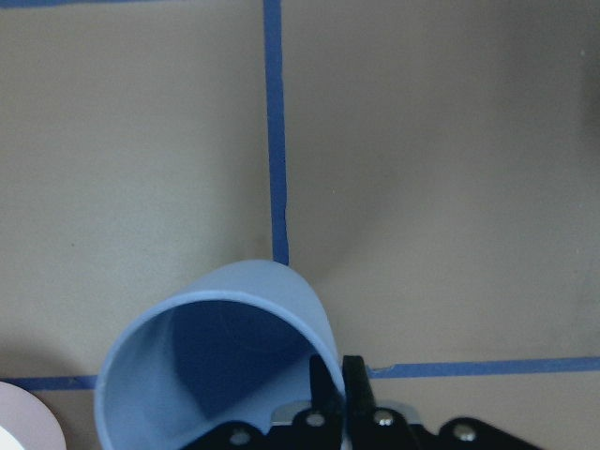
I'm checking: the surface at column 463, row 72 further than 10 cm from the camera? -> yep
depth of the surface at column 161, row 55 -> 24.5 cm
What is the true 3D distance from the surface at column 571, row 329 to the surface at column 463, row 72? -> 17.2 cm
